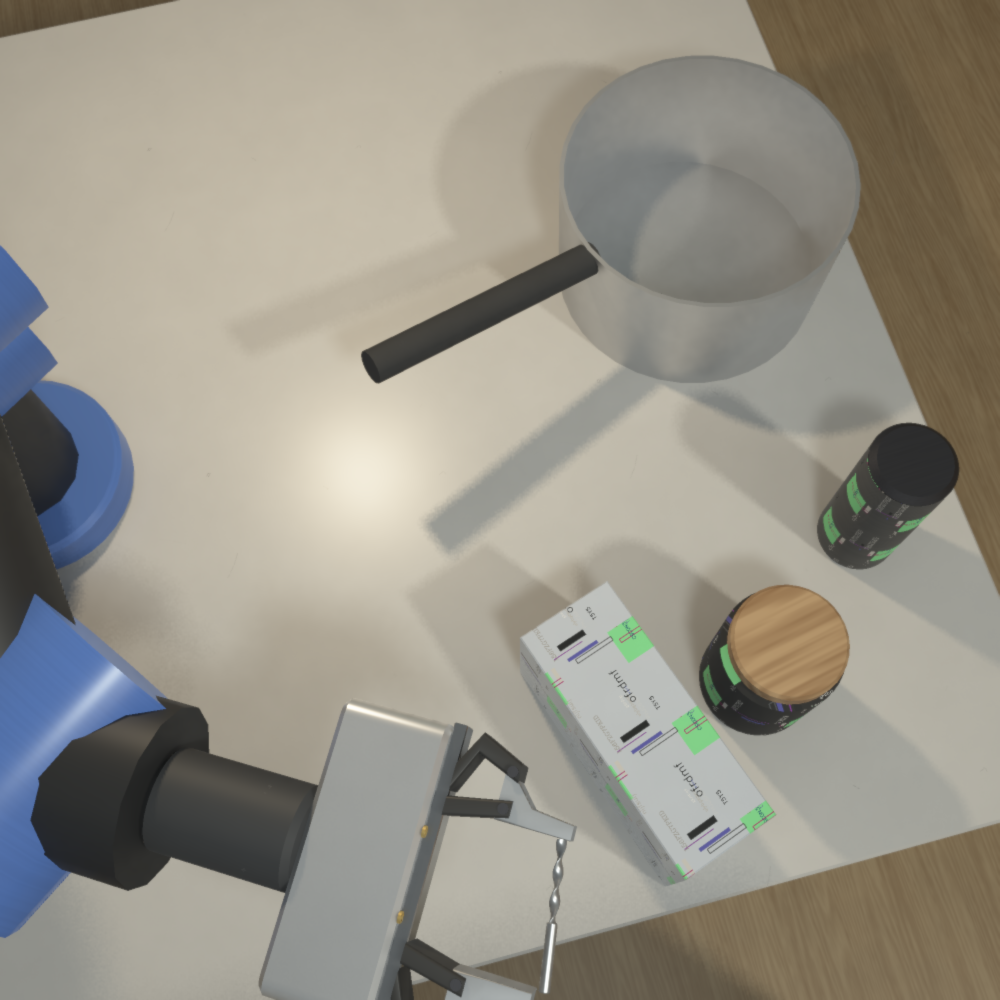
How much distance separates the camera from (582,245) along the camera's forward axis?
2.484 feet

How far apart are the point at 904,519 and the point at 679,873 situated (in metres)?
0.25

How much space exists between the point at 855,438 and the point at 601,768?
0.32m

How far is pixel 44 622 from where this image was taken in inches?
18.81

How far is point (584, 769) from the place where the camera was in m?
0.75

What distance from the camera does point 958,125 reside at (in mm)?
1675

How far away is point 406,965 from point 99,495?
1.467ft

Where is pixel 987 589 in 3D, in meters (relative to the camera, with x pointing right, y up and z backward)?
(0.332, -0.061, -0.788)

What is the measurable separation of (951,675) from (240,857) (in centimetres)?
50.5

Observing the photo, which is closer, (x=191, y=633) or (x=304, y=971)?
(x=304, y=971)

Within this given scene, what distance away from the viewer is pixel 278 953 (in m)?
0.46

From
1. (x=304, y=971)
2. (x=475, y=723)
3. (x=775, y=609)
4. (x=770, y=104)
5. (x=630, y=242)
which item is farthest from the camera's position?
(x=630, y=242)

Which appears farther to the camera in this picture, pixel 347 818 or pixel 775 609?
pixel 775 609

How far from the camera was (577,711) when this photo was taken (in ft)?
2.19

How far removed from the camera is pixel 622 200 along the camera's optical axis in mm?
897

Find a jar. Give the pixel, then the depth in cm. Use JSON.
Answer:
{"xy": [774, 659], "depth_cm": 65.9}

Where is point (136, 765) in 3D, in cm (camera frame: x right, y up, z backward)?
(-14.5, -10.6, -46.3)

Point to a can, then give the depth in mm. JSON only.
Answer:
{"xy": [887, 495], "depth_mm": 675}

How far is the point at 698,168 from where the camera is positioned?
0.91 meters
